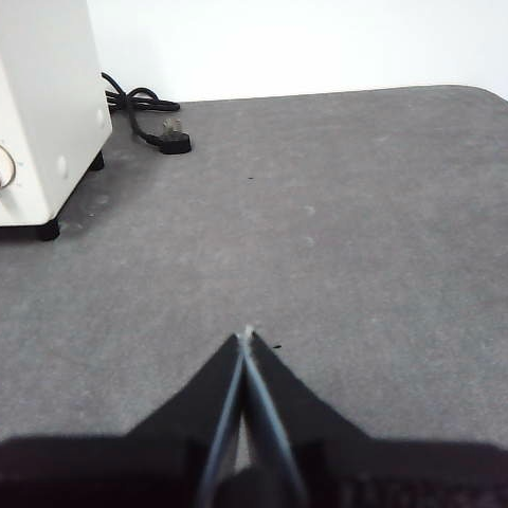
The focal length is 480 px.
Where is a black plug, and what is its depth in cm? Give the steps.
Pixel: (174, 140)
Edges: (161, 136), (188, 136)
Span in the image = 188 - 161 = 27 px
Physical span ≈ 3.3 cm
Depth = focal length * physical span / span in the image = 480 * 3.3 / 27 = 58.7 cm
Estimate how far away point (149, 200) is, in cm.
46.1
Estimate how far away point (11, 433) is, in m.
0.248
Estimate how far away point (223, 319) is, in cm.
31.6
